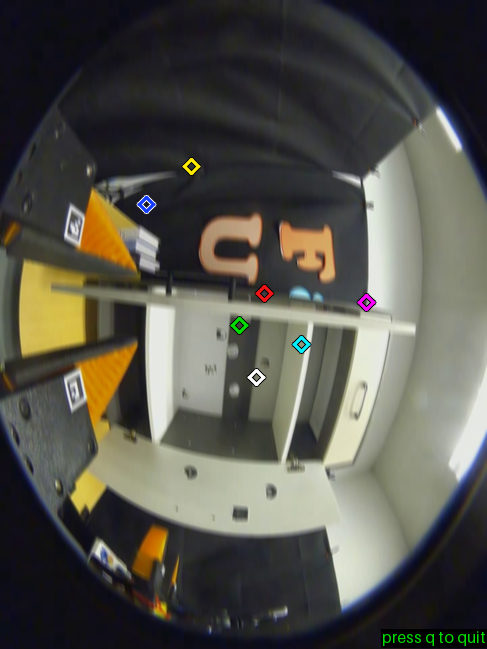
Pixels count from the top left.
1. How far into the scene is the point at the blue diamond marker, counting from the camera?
37.4 inches
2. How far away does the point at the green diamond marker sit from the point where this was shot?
32.0 inches
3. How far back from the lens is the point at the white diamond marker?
33.3 inches
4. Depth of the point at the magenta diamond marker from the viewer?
39.7 inches
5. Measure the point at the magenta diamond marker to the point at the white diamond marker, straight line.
31.4 inches
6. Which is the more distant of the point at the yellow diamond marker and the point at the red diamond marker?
The point at the yellow diamond marker
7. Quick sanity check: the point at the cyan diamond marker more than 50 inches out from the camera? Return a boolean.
False
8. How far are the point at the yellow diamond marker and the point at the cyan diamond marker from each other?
38.5 inches
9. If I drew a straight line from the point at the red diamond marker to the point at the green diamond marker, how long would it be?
12.7 inches
